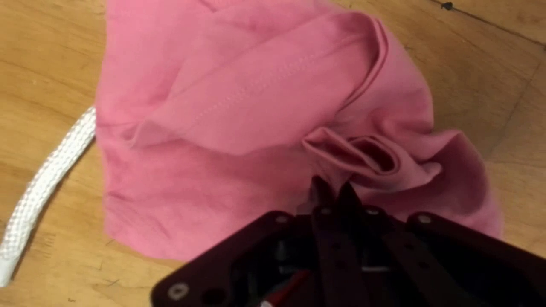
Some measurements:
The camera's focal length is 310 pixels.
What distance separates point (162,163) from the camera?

approx. 7.5 inches

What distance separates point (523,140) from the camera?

approx. 8.0 inches

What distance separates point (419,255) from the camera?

approx. 3.7 inches

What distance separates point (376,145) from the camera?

approx. 6.6 inches

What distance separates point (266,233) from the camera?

approx. 4.4 inches

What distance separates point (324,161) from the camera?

approx. 6.7 inches

